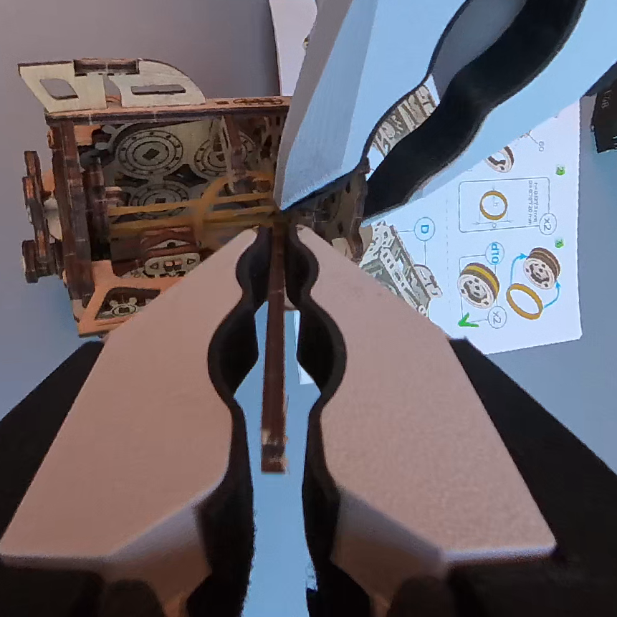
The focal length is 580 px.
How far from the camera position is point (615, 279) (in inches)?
11.22

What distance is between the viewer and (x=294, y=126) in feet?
0.433

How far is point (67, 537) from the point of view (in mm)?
66

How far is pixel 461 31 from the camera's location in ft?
0.482

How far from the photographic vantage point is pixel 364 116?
0.123 metres

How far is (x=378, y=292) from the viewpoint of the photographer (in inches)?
4.27

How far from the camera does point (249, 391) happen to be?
8.81 inches

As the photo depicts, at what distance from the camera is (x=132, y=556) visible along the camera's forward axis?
0.214 feet

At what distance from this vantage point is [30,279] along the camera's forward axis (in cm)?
14.9
